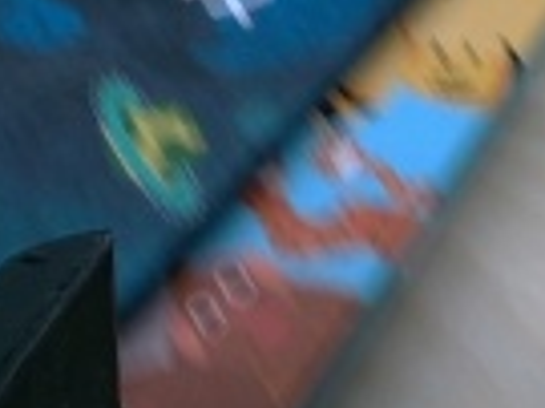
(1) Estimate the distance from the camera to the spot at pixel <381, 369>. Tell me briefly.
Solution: Looks like 0.162 m.
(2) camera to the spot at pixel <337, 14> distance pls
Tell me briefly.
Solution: Somewhere near 0.164 m.
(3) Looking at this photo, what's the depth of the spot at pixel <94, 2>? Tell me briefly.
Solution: Maybe 0.171 m.
